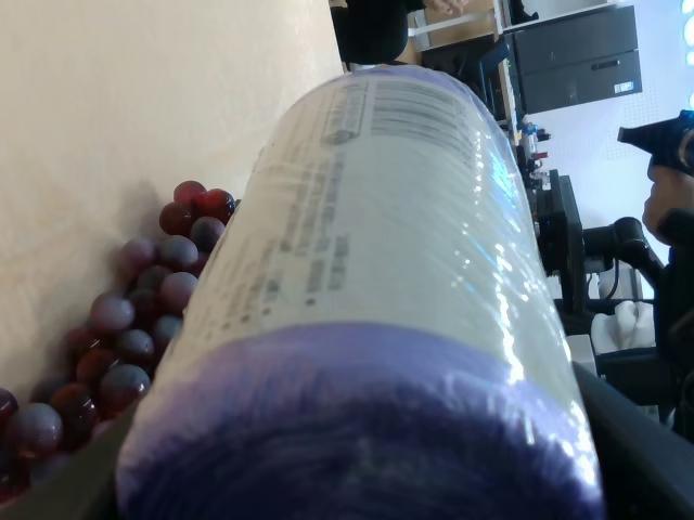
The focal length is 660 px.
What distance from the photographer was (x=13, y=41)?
0.28 metres

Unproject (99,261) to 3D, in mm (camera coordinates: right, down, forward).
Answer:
(-117, 0, 311)

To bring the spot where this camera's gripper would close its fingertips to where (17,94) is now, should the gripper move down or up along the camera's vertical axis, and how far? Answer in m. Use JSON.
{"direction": "up", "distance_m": 0.097}

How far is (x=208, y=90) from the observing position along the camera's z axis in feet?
1.44

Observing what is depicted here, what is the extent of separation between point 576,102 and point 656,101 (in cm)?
43.1

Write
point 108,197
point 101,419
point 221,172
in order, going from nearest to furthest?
point 101,419, point 108,197, point 221,172

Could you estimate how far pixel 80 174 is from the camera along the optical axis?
1.007 feet

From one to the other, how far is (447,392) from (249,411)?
20mm

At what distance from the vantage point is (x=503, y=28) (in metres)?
3.85

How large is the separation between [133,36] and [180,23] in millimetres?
58

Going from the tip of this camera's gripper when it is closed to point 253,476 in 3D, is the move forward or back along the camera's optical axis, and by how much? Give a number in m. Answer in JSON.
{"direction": "back", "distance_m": 0.051}

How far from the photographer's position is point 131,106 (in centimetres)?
35.3

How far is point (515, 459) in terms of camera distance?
2.69 inches

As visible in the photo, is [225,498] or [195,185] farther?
[195,185]

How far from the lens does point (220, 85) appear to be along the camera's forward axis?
45.5cm

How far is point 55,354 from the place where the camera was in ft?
0.91

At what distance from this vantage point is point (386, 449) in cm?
6.7

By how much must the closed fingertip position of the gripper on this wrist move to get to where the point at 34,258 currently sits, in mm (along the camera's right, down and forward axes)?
(-133, -29, 153)

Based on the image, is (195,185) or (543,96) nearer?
(195,185)

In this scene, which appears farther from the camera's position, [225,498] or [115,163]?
[115,163]

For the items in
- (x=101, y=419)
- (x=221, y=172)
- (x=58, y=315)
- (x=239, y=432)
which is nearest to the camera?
(x=239, y=432)

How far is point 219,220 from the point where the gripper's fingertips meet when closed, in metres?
0.25

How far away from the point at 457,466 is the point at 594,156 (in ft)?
13.63

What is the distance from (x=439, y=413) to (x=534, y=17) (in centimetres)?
412.2

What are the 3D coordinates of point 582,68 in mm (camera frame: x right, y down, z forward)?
(1338, -1112, 3841)

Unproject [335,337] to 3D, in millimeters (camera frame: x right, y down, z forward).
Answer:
(-2, 8, 70)
